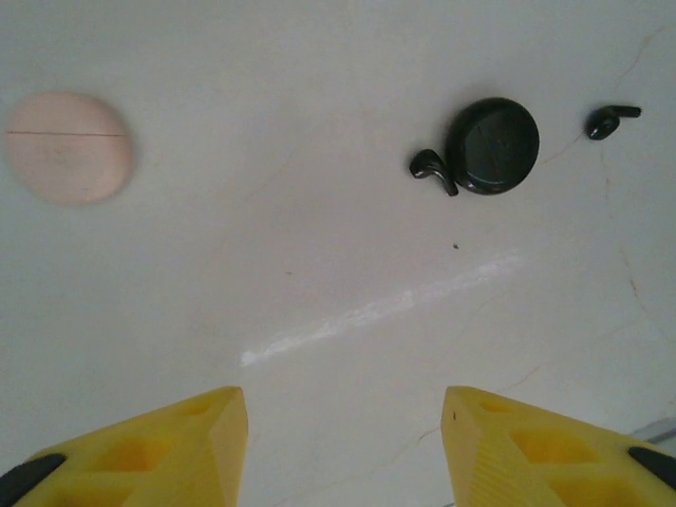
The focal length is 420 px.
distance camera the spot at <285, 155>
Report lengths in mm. 211
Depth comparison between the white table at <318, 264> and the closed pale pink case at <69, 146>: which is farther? white table
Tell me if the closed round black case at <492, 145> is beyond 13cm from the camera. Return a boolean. true
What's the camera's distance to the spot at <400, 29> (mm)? 203
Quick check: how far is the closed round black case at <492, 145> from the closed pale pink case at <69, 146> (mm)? 196
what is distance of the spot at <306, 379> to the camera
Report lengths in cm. 25
